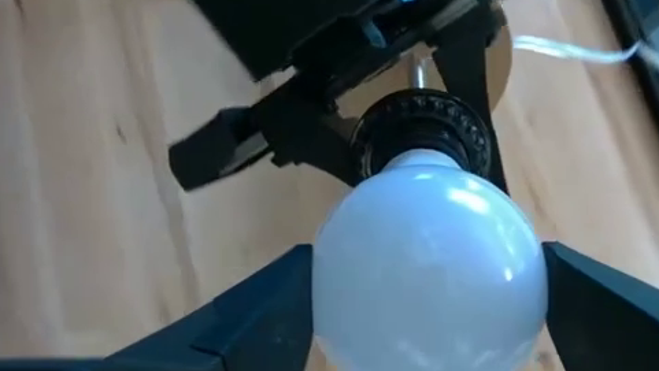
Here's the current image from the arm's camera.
Input: Tell me how far into the scene the black socket located at [378, 130] sits, measured from the camera. No need to be exact.
Output: Around 171 millimeters.
Input: Relative to my fingertips, how far to the side is the black socket located at [378, 130]? No need to be exact.
Output: About 15 millimeters to the left.
Input: How much higher or lower than the tool line is the black socket located at [378, 130], as seen by the wrist camera? No need to be exact.
Output: It's 16 millimeters up.
Input: Tell me the gap between the fingertips and the white lightbulb located at [430, 281]. No need to be exact.
Output: About 18 millimeters.
